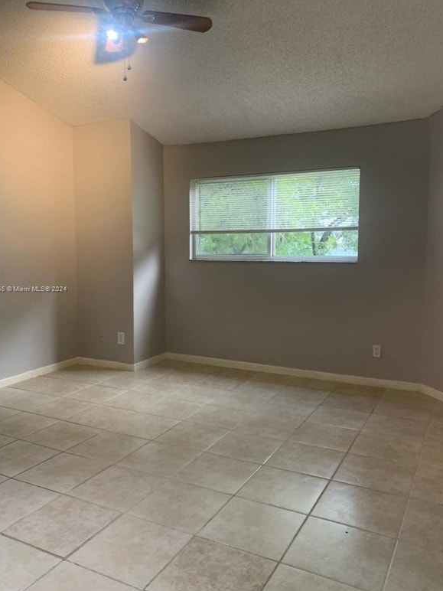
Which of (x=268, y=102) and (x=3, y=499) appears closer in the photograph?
(x=3, y=499)

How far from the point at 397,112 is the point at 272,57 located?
121cm

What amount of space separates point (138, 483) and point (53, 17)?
2.88 m

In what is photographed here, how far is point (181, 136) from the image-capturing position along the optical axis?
4518 millimetres

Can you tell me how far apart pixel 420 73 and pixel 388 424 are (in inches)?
94.9

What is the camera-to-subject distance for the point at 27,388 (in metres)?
3.97

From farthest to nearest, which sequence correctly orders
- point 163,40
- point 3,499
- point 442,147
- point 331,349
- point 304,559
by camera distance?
1. point 331,349
2. point 442,147
3. point 163,40
4. point 3,499
5. point 304,559

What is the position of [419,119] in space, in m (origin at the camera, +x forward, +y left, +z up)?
(3.72, -1.61, 1.43)

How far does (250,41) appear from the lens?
2.95m

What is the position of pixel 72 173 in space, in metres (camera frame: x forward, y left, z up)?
(4.59, 1.51, 1.24)

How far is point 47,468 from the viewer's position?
8.28ft

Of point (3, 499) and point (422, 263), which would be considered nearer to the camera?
point (3, 499)

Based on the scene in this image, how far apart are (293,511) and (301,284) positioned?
8.03 ft

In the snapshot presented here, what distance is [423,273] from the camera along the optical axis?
3833mm

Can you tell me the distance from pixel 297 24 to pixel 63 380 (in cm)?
341

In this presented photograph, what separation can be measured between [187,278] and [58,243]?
1.33 meters

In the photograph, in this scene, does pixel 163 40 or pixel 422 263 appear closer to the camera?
pixel 163 40

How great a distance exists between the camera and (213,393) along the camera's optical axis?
3.88 metres

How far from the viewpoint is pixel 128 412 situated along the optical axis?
3.42 meters

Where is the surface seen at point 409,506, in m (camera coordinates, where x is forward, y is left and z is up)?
(2.20, -0.89, -1.00)

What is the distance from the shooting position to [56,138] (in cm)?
437

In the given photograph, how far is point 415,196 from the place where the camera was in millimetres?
3805

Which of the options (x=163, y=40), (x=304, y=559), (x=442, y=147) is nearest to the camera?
(x=304, y=559)
